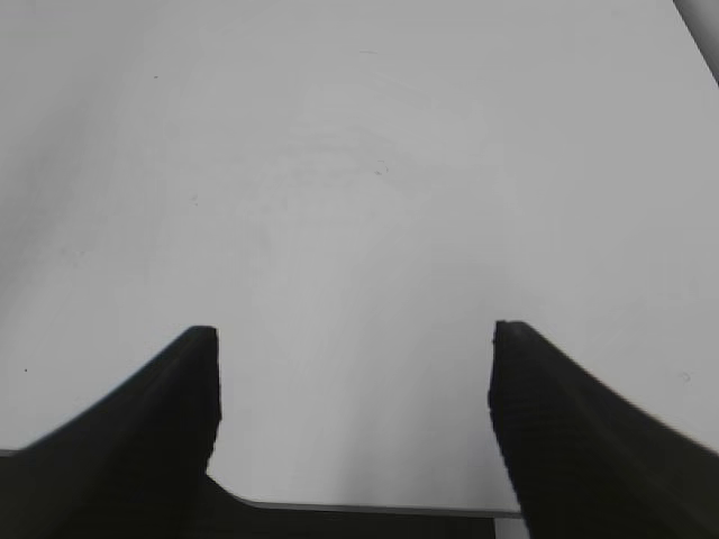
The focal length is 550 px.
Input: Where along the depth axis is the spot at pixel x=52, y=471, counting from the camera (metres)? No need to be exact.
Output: about 0.07m
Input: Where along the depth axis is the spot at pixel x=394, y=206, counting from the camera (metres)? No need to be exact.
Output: about 0.45m
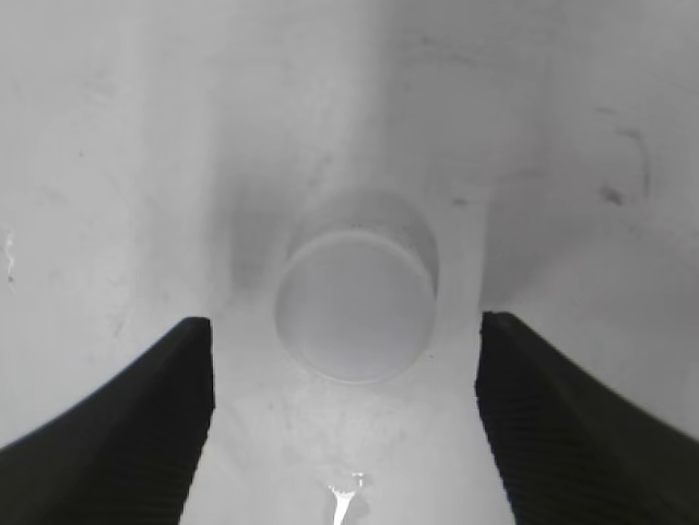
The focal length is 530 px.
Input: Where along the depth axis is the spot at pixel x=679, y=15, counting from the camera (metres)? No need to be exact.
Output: about 0.12m
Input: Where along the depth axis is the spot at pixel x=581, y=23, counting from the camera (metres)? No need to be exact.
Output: about 0.12m
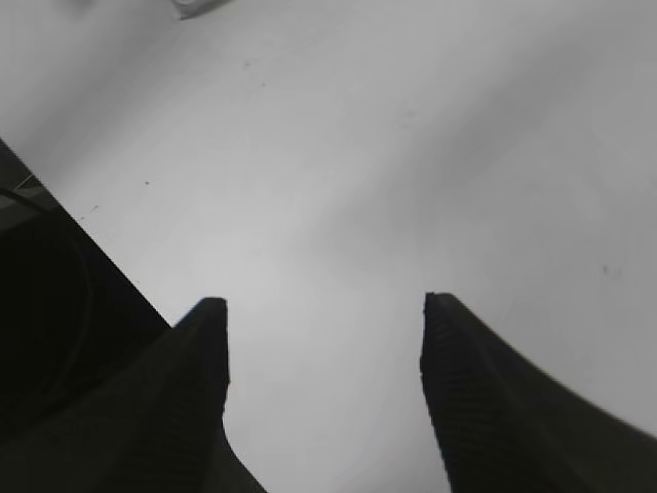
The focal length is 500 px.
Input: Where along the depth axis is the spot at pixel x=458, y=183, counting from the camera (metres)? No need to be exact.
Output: about 0.33m
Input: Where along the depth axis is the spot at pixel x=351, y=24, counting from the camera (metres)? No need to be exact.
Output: about 0.33m
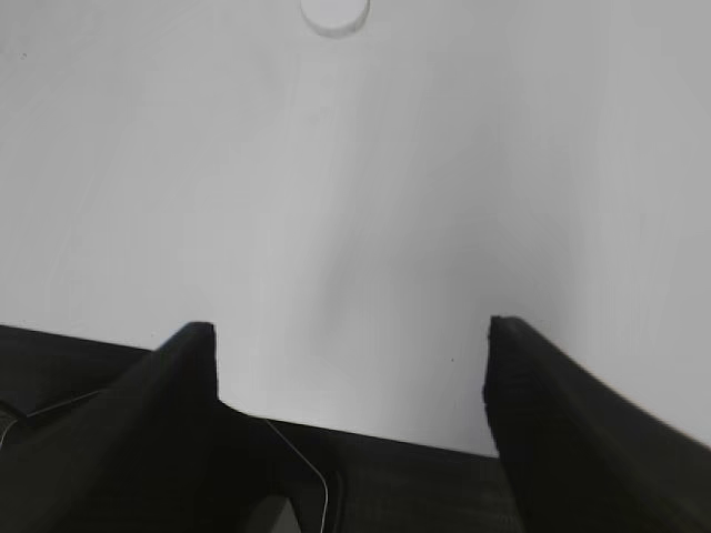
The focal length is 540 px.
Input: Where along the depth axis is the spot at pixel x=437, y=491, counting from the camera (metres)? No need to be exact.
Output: about 1.03m
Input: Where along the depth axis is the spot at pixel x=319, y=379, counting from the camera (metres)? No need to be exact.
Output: about 0.28m
